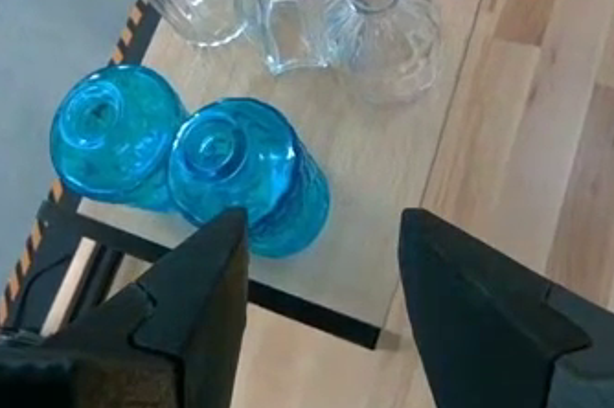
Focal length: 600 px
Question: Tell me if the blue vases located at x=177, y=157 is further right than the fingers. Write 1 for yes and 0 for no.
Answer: 0

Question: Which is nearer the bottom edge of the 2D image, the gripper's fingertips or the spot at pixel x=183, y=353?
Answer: The spot at pixel x=183, y=353

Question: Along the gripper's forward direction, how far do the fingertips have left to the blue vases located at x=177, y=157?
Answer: Around 0.138 metres

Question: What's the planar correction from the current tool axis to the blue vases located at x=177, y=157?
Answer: Left 0.053 metres, then down 0.041 metres

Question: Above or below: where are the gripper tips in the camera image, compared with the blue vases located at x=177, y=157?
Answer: Below

